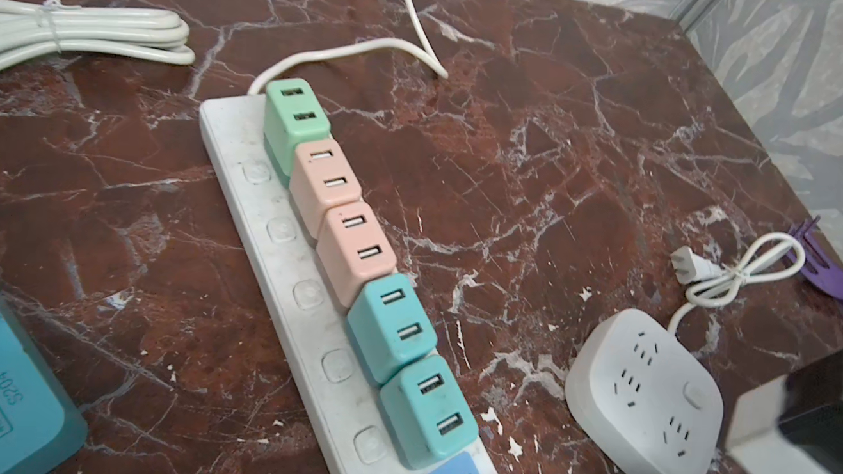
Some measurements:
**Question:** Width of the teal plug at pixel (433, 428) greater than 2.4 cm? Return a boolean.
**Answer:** True

